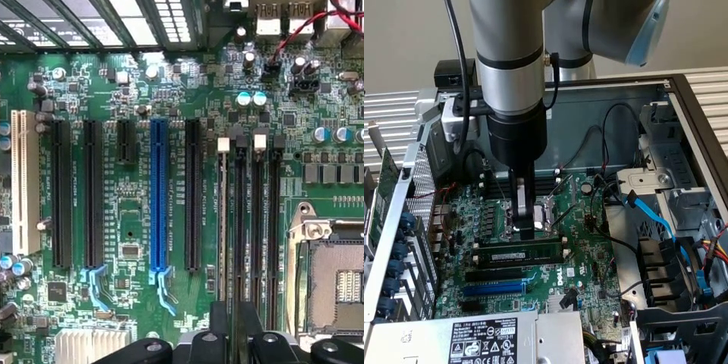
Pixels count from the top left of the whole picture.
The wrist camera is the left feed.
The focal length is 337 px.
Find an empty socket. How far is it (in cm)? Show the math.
Location: (352, 280)
Opposite edges: (348, 331), (352, 241)
Size in pixels = sqrt((352 - 348)**2 + (331 - 241)**2) = 90 px
Physical size ~ 5.6 cm
Depth = focal length * physical size / size in pixels = 337 * 5.6 / 90 = 21.0 cm
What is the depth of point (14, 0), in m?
0.15
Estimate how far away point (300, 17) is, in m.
0.18
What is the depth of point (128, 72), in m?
0.21
